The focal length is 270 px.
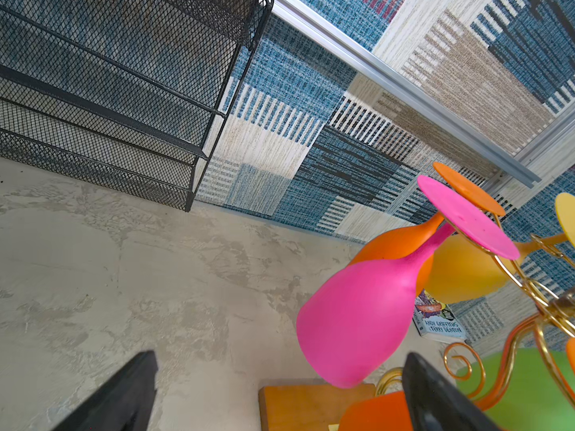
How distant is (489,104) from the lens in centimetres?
62.4

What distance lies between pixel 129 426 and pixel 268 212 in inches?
24.34

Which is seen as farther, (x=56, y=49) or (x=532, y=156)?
(x=532, y=156)

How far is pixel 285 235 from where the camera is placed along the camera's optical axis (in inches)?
25.88

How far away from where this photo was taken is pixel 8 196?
381 mm

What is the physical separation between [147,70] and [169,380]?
436 millimetres

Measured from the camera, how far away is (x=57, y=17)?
0.363 meters

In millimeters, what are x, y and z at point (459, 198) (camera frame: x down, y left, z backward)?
(-13, -133, -212)

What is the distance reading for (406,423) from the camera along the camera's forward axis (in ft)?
0.583

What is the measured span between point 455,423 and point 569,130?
925 millimetres

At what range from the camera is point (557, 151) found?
0.706 meters

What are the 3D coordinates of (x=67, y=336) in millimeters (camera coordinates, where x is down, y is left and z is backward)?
(133, 260, -308)

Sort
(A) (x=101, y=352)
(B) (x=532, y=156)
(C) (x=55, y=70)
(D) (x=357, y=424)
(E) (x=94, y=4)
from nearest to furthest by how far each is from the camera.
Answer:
1. (D) (x=357, y=424)
2. (A) (x=101, y=352)
3. (E) (x=94, y=4)
4. (C) (x=55, y=70)
5. (B) (x=532, y=156)

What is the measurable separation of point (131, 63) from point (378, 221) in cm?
70.2

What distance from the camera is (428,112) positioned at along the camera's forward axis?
0.513 m

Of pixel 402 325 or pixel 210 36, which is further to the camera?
pixel 210 36

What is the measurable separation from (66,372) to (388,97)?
2.158 ft

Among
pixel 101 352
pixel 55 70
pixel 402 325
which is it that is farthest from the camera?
pixel 55 70

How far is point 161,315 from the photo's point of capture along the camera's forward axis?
1.246 feet

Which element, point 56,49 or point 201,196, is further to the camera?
point 201,196

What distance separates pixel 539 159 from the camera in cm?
73.1

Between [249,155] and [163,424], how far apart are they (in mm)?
443

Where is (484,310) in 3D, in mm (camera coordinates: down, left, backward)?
(246, -548, -772)
